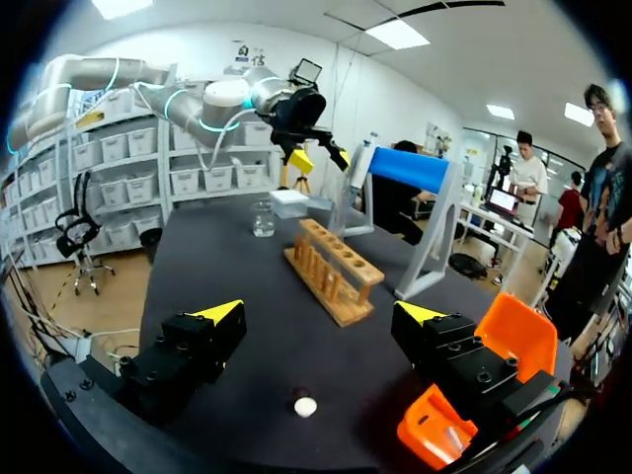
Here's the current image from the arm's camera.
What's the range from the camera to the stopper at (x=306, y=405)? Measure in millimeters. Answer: The stopper at (x=306, y=405) sits about 161 mm away.
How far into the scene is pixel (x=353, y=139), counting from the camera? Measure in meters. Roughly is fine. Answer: Estimated at 2.89 m.
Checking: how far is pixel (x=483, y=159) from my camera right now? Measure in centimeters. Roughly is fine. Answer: It's about 405 cm away.
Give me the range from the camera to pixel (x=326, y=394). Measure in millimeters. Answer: Depth: 195 mm.
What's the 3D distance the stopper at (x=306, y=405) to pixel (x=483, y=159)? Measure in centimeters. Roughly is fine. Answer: The distance is about 621 cm.
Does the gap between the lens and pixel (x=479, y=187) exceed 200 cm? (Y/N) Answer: N
